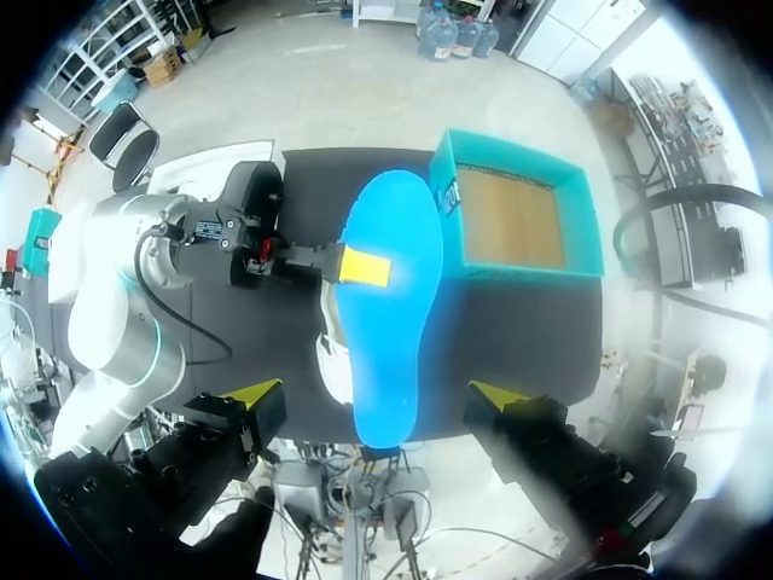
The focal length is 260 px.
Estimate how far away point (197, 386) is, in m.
0.495
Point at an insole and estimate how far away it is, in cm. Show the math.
Pixel: (393, 224)
Edges: (338, 303), (428, 313)
Apparent size = √((428 - 338)² + (313 - 303)²) = 91 px
True size ≈ 7.3 cm
Depth = focal length × true size / apparent size = 260 × 7.3 / 91 = 20.9 cm
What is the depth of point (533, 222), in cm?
57.6
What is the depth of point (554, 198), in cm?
58.3
